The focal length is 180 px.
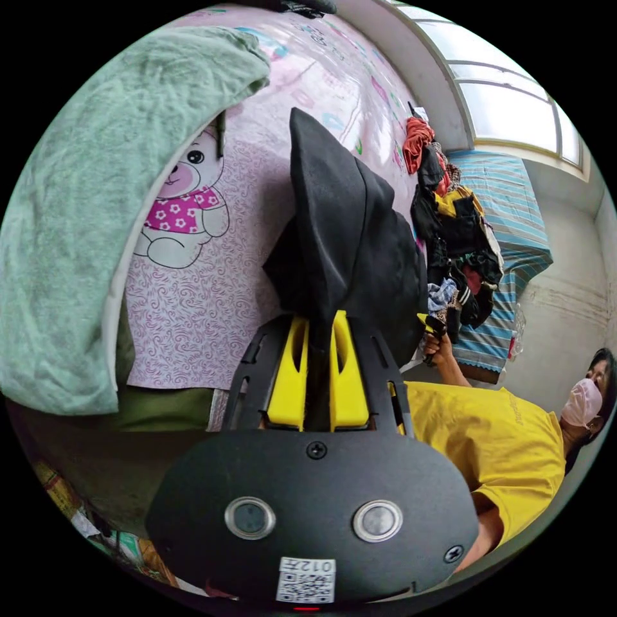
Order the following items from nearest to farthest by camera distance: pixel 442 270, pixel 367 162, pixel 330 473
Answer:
1. pixel 330 473
2. pixel 367 162
3. pixel 442 270

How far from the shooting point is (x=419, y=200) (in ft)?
2.141

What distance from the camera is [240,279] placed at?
0.195 meters

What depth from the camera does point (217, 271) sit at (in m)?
0.178

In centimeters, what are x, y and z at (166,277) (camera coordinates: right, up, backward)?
(-13.9, 3.6, -14.2)

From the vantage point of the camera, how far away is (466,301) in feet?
2.824

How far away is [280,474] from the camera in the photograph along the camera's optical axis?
0.040 metres

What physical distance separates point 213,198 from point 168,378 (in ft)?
0.655

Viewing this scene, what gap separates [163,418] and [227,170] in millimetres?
297

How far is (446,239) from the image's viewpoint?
926mm

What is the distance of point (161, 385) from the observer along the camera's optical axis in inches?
5.74

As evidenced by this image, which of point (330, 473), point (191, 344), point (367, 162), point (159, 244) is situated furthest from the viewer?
point (367, 162)

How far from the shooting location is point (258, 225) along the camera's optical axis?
19.8cm

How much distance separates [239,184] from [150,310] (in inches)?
6.60

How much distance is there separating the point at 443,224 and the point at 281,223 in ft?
4.001

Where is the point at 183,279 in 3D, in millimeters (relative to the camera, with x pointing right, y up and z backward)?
(-127, 35, -154)

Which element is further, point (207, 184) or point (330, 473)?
point (207, 184)

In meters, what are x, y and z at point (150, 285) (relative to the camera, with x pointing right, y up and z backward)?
(-0.151, 0.027, -0.131)

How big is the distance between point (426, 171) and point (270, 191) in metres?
1.006

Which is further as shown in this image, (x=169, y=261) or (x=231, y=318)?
(x=231, y=318)

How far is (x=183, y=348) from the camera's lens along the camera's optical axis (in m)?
0.164

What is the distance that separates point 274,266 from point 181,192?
0.135 meters

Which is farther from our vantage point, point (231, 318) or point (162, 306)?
point (231, 318)
